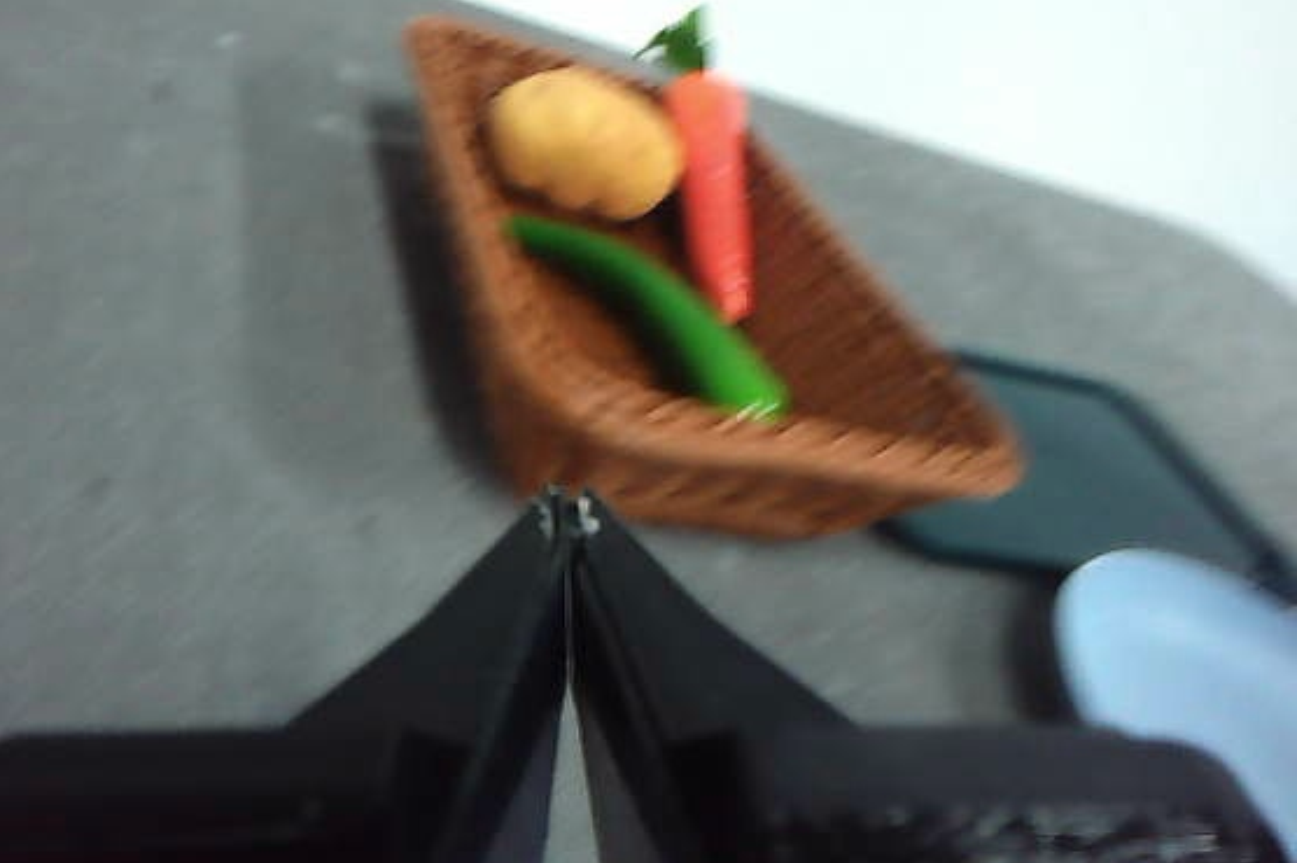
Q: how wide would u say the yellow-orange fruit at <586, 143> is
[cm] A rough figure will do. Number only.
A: 7
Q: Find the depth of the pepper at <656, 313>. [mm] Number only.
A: 409
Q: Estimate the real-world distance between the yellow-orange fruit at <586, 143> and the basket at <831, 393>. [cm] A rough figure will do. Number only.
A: 15
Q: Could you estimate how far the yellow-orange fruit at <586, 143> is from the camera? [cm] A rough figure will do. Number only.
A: 46
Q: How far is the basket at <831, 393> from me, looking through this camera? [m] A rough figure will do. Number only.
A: 0.42
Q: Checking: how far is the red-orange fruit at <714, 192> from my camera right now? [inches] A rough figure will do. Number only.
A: 19
